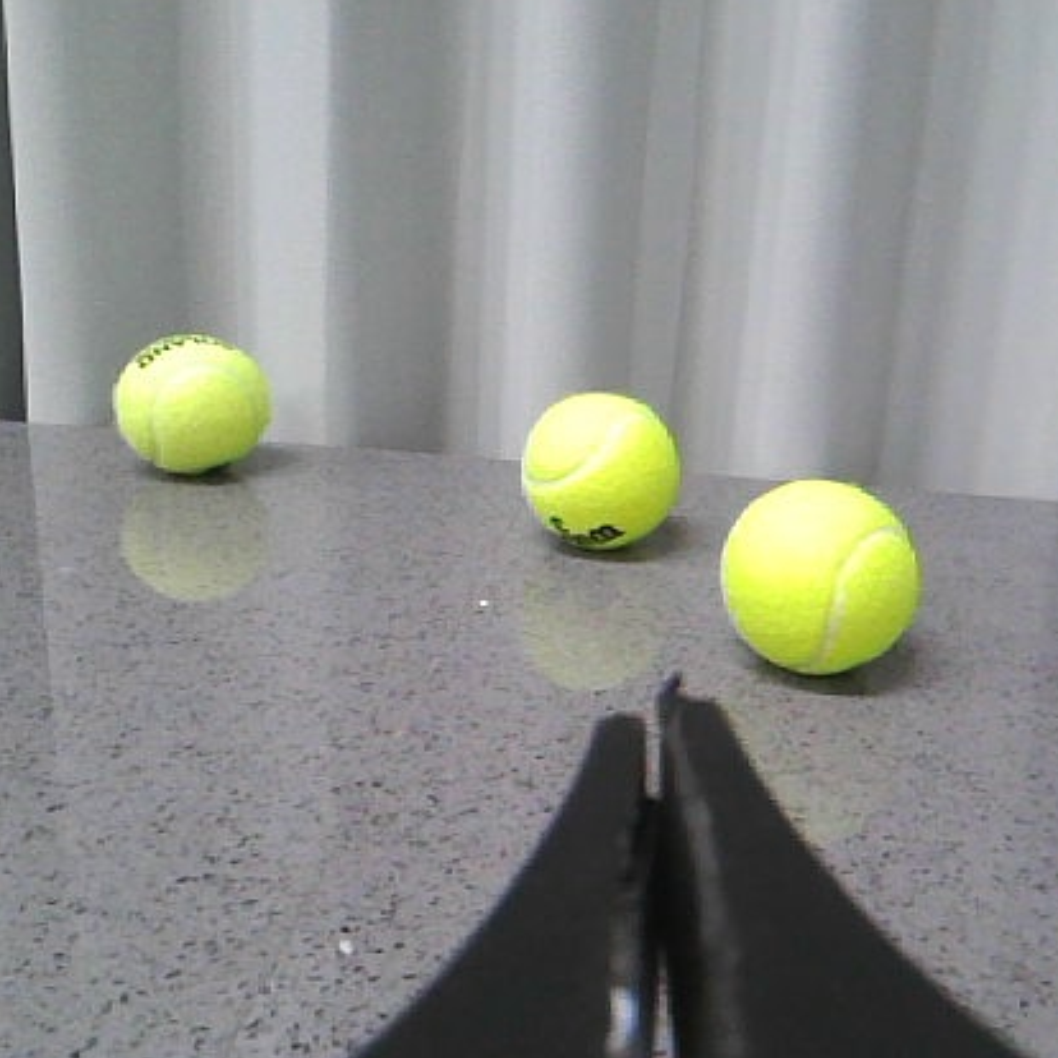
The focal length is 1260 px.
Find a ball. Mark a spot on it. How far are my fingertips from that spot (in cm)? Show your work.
Where the fingertips would meet: at (671, 801), depth ≈ 11.7 cm
Ball: at (819, 560), depth ≈ 40.4 cm
Forward = object depth - fingertip depth = 40.4 - 11.7 = 28.7 cm
Right of the fingertips ≈ 5.5 cm
Down from the fingertips ≈ 0.2 cm
Straight-line distance = √(forward² + right² + down²) = √(28.7² + 5.5² + 0.2²) = 29.2 cm
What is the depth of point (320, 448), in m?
0.663
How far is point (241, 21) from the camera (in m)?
0.636
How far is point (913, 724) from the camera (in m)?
0.398
